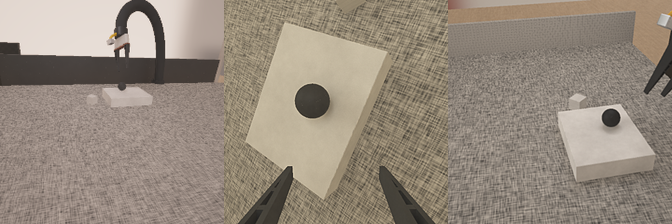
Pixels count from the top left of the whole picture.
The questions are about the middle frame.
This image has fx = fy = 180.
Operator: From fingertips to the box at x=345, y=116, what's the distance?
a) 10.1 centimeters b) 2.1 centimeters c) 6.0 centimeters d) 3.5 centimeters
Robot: a)
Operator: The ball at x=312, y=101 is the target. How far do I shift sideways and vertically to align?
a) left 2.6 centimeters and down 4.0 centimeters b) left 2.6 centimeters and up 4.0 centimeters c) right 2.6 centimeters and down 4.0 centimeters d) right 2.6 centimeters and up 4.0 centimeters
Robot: b)
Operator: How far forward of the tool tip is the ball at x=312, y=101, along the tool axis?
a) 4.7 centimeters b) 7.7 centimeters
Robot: b)
